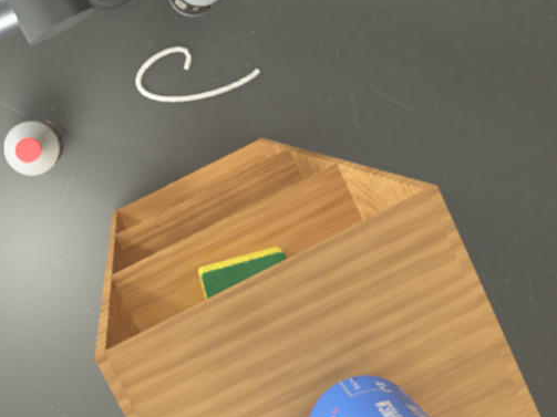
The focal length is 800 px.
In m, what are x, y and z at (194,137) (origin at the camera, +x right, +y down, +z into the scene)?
(-0.116, -0.098, 1.097)

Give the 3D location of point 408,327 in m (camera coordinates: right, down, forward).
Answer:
(0.079, 0.074, 0.504)

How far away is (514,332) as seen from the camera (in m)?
1.225

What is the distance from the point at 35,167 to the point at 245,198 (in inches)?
10.56

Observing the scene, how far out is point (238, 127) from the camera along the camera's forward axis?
110.7 centimetres

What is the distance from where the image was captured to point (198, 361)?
0.482 meters

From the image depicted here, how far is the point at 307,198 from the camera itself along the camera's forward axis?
2.290 feet

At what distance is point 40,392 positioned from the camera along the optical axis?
3.620 feet

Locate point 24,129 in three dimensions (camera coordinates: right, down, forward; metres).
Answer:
(-0.309, -0.096, 0.951)

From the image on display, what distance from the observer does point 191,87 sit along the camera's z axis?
108.7 cm

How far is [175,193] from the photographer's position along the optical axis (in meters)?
1.095

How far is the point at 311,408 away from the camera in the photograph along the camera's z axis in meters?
0.499

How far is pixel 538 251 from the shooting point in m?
1.215
